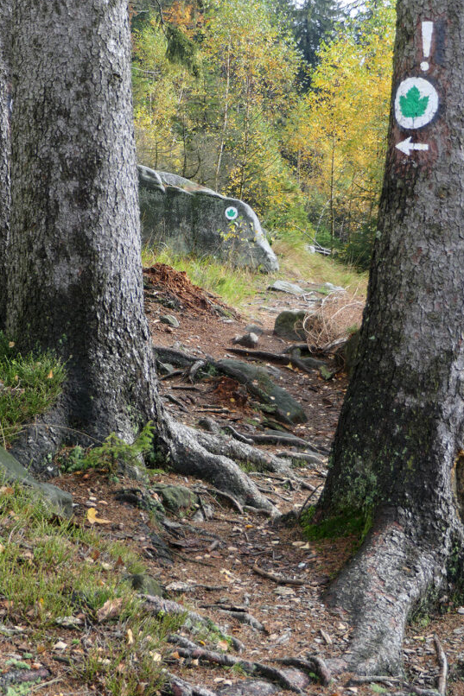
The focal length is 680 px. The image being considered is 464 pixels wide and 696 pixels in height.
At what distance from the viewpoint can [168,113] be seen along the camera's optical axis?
21671mm

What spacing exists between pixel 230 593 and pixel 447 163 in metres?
2.56

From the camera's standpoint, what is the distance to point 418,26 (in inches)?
140

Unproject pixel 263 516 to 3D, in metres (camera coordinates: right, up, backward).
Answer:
(0.22, -1.21, -4.83)

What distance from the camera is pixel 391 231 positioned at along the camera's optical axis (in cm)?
367

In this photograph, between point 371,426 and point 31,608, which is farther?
point 371,426

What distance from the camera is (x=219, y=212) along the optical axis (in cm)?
1425

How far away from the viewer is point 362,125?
20.7 meters

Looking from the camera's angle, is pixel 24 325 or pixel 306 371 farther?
pixel 306 371

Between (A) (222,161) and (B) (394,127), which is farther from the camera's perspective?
(A) (222,161)

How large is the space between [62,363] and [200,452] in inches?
52.0

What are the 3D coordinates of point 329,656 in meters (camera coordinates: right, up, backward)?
(0.45, -1.42, -3.10)

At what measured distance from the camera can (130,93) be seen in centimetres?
458

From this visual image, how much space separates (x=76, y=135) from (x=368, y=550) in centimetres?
302

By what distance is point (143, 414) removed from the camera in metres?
4.63

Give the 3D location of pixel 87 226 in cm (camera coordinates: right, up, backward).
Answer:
(-92, 77, -430)

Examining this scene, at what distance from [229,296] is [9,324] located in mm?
8132

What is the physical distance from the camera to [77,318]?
436 cm

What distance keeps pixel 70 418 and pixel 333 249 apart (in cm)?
1703

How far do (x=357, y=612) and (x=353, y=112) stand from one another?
66.2 feet

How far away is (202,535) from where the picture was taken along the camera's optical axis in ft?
14.1

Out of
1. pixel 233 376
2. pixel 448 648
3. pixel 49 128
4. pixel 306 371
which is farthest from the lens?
pixel 306 371

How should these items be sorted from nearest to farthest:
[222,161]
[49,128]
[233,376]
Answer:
[49,128] < [233,376] < [222,161]
